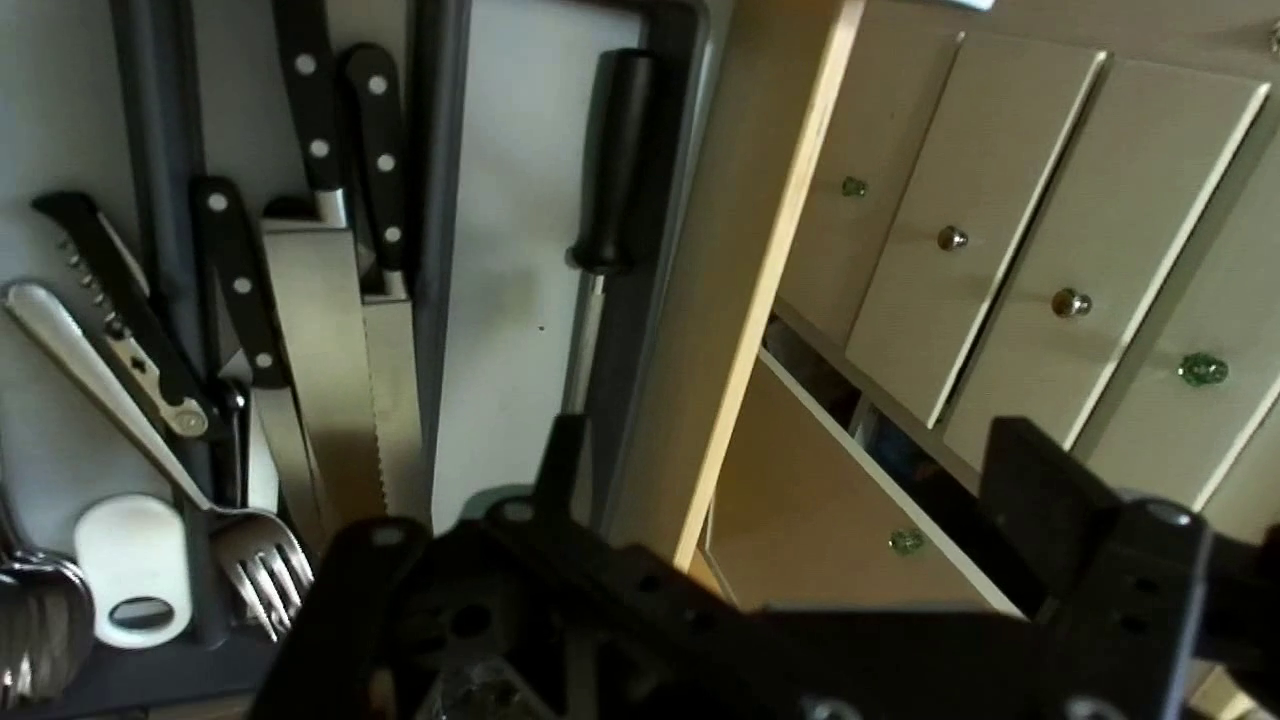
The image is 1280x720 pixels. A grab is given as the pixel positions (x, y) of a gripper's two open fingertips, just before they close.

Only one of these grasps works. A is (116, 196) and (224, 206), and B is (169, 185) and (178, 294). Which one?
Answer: A

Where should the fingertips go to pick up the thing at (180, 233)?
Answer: [[123, 198], [216, 204]]

